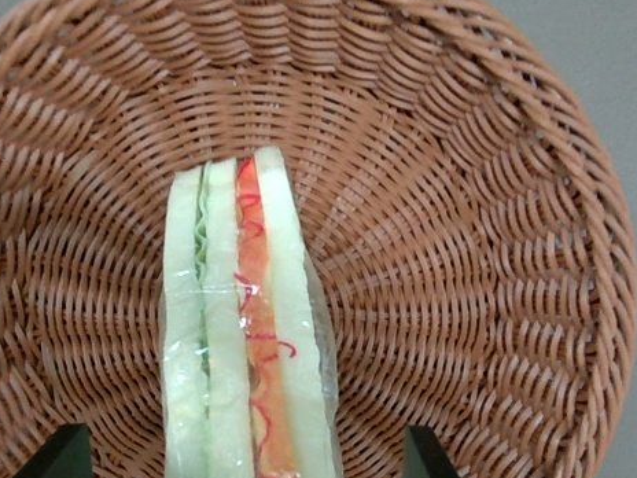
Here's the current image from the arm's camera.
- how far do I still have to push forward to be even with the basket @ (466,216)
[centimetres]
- 8.7 cm
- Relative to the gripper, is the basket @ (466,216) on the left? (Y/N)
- N
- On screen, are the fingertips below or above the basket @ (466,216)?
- below
